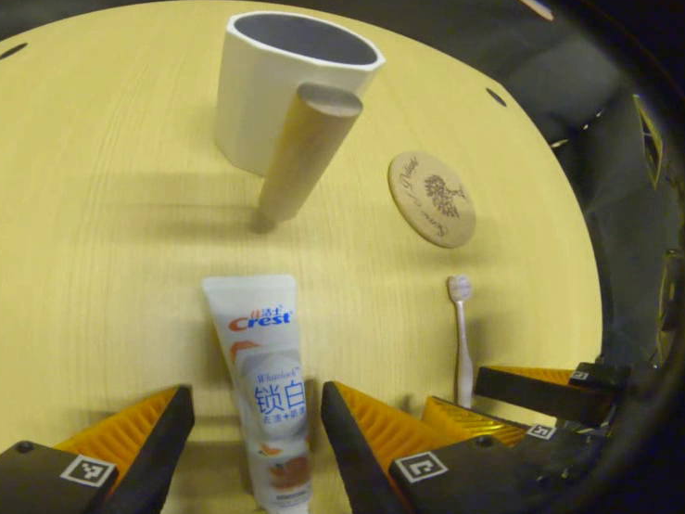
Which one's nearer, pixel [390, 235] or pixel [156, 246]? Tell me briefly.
Closer: pixel [156, 246]
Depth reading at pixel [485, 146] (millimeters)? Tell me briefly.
357 millimetres.
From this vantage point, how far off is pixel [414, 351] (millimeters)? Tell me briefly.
I'd estimate 210 millimetres.
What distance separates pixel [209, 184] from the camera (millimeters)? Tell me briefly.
Roughly 179 millimetres from the viewpoint.
